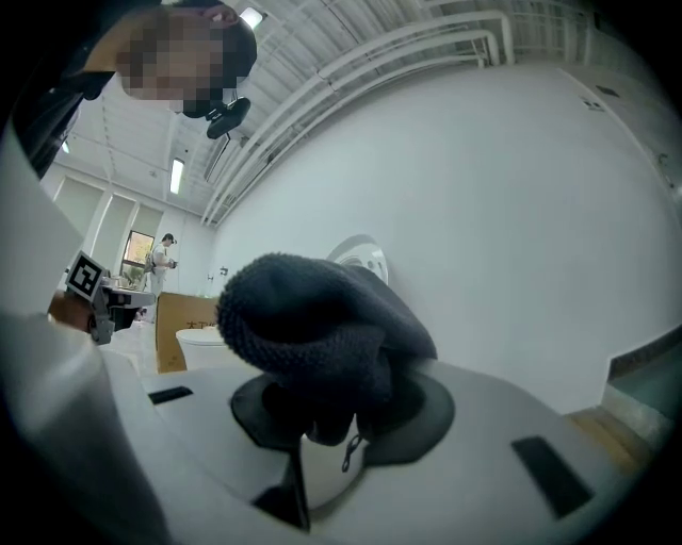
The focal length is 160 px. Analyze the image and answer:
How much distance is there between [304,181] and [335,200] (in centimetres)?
55.8

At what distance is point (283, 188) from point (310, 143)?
61.9 cm

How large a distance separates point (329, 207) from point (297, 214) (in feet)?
1.175

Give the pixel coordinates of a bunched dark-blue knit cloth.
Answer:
(320,319)

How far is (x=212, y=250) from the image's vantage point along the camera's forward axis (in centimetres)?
326.1

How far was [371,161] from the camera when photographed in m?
0.935

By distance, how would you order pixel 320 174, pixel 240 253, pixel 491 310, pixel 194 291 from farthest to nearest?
pixel 194 291
pixel 240 253
pixel 320 174
pixel 491 310

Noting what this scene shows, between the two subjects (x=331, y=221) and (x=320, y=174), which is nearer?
(x=331, y=221)

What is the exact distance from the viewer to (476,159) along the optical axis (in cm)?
55.4

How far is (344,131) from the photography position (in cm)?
121.2

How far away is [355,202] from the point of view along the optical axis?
0.931 m

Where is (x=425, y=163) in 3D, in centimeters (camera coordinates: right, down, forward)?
(42.4, -55.6, 71.1)

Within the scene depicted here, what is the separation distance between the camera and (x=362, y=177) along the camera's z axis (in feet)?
3.100

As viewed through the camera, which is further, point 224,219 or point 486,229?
point 224,219

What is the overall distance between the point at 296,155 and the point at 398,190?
1.511 metres

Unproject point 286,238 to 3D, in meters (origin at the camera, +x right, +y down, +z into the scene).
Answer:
(-0.489, -0.250, 1.289)

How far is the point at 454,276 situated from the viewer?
21.86 inches

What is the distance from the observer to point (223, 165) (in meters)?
1.890
